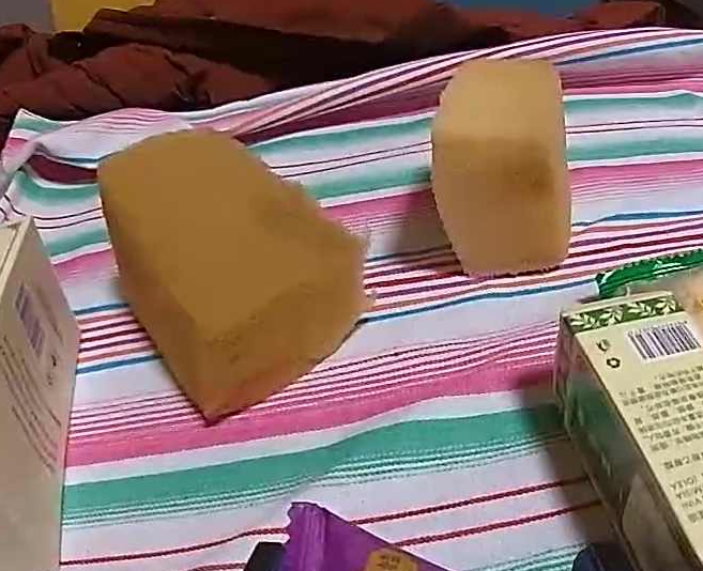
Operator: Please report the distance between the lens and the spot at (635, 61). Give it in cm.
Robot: 29.9 centimeters
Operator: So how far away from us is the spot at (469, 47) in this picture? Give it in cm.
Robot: 39.6 centimeters
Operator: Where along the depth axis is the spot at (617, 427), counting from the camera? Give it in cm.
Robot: 12.0 centimeters
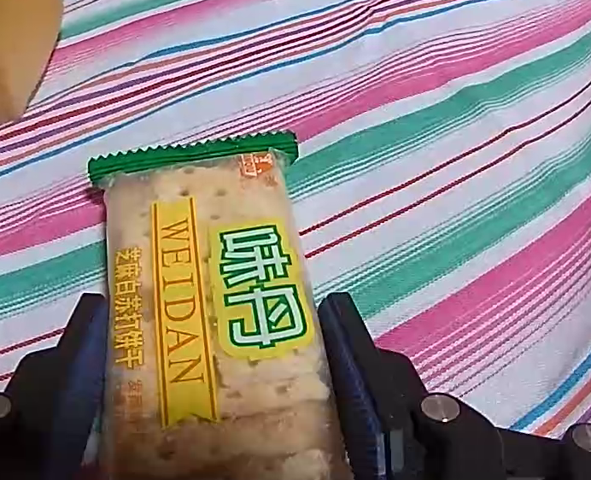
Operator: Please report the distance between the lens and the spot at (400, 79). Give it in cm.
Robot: 18.3 centimeters
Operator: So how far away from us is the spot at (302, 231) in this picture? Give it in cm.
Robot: 14.5 centimeters
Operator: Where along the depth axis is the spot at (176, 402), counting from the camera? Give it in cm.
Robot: 9.5 centimeters
